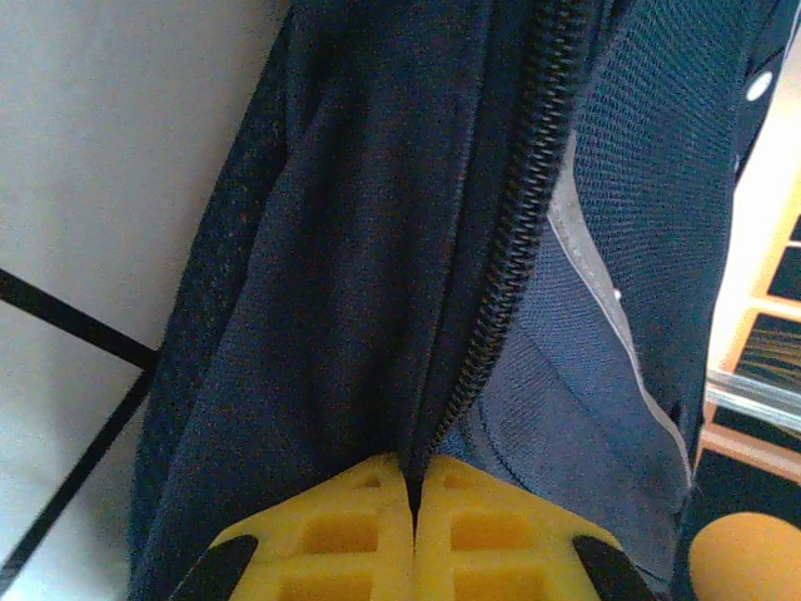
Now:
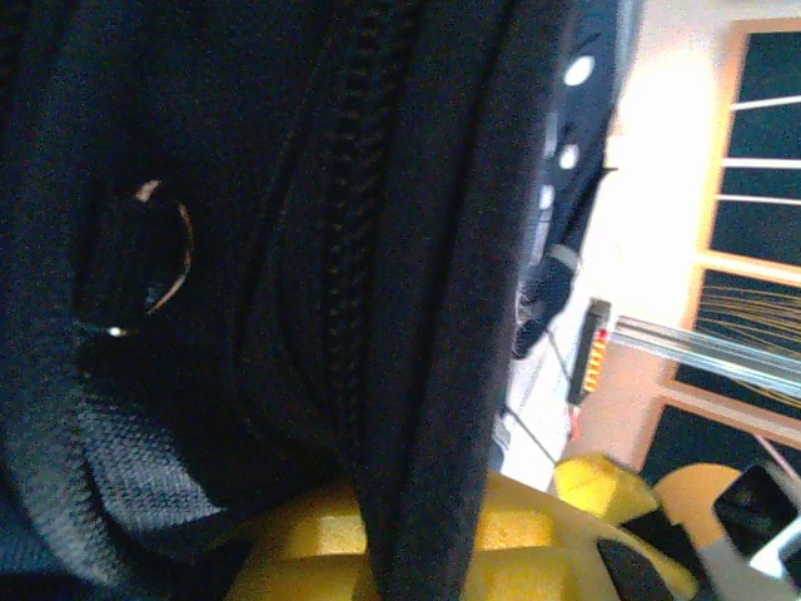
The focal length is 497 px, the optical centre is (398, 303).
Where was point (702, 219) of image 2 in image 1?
[765, 264]
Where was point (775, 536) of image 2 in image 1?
out of view
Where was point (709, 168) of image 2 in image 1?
[781, 214]
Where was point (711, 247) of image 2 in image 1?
[767, 292]
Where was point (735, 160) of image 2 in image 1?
out of view
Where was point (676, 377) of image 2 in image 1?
[715, 420]
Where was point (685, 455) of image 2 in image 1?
[729, 503]
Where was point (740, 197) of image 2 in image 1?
out of view
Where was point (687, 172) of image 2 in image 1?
[757, 217]
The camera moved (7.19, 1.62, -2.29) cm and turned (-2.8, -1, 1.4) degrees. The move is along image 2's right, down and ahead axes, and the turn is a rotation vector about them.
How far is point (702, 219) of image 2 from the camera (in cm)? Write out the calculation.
In image 1: (765, 264)
Lens distortion: small
With the camera's turn undone = (765, 264) rotated by (2.8, 1, -1.4) degrees = (779, 230)
Shift in x = 779 − 702 = 77 px
Pixels from centre = 779 − 398 = 381 px
Depth = (focal length × move right − pixels from centre × move ahead) ÷ shift = (497 × 7.19 − 381 × (-2.29)) ÷ 77 = (3573.43 − (-872.49)) ÷ 77 = 4445.92 ÷ 77 = 57.7 cm
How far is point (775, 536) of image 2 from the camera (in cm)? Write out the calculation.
In image 1: out of view, so can't triangulate
Estimated depth ≈ 24.6 cm
